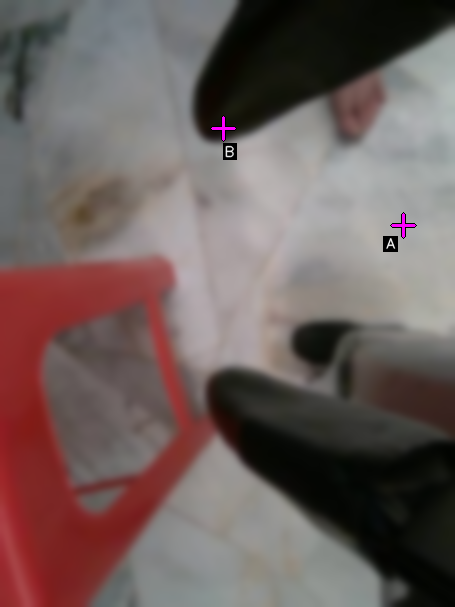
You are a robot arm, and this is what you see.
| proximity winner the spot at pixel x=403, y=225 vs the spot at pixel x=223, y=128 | The spot at pixel x=223, y=128. |
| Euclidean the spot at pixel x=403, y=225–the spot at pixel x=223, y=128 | 601 millimetres. |
